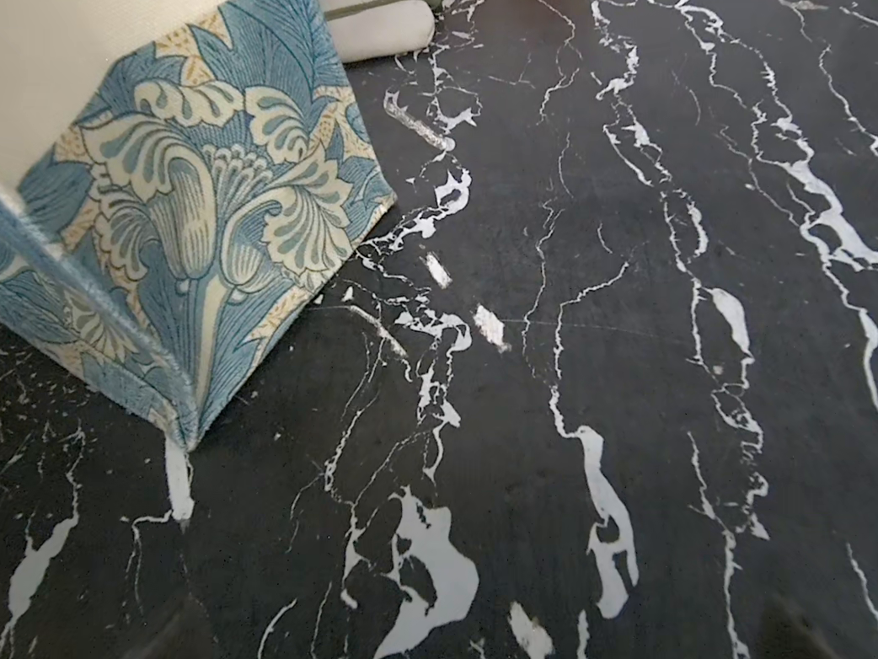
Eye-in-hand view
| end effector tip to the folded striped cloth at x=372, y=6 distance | 328 millimeters |
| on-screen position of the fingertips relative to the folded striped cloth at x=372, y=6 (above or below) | below |
